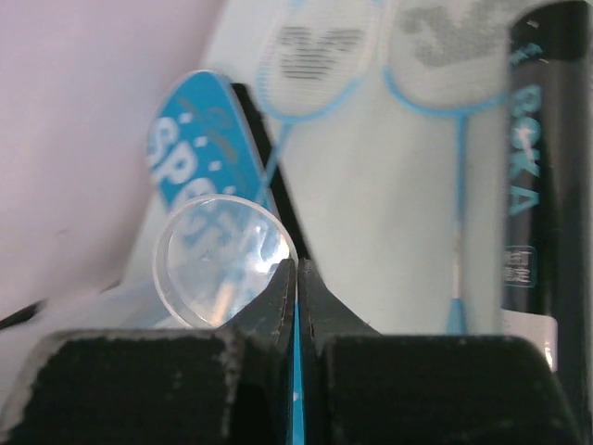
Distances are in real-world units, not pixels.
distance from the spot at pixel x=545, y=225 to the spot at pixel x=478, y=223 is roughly 89 mm
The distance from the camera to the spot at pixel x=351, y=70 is 503 mm.
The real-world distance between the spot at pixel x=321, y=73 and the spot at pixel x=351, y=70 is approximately 51 mm.
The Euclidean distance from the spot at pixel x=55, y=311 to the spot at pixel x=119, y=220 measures 217 mm.
